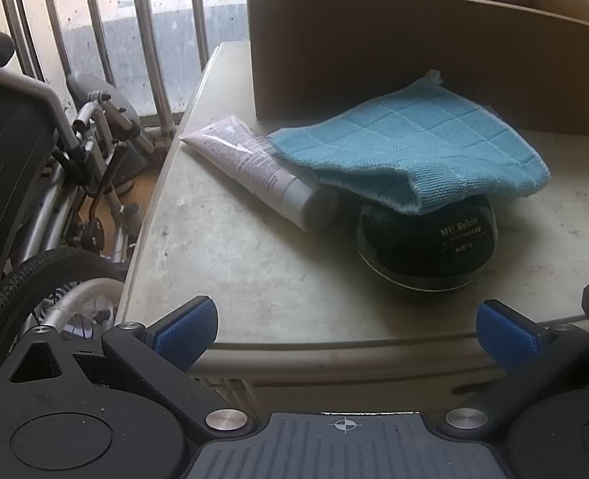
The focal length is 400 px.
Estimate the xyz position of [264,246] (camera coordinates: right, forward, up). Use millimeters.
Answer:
(-19, 257, -4)

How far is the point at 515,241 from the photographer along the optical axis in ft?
0.802

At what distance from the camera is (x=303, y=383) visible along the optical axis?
0.698 ft

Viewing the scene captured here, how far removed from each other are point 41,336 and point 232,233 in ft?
0.592

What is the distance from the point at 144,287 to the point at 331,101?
8.05 inches

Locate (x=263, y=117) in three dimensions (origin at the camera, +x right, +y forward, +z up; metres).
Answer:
(-0.028, 0.342, 0.104)

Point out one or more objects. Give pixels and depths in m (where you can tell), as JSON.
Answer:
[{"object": "pale table", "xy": [265, 273], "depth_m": 0.244}, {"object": "open cardboard box", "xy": [449, 62], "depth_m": 0.277}, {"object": "white tube", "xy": [254, 170], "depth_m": 0.265}, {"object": "blue cloth", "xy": [411, 143]}, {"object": "dark round compact", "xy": [427, 246], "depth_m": 0.187}]

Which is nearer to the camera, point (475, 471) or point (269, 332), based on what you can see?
point (475, 471)

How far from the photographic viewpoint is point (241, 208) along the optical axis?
0.279m

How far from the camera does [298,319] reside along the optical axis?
0.222 metres

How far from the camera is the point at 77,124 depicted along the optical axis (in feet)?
1.802

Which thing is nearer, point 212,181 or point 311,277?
point 311,277

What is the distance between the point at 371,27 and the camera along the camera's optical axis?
0.260 metres

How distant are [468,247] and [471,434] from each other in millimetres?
143

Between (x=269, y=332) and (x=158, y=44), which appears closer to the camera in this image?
(x=269, y=332)

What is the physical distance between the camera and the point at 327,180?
0.226 metres

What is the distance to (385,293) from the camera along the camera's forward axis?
0.228 meters

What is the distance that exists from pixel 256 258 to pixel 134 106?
2.556 ft
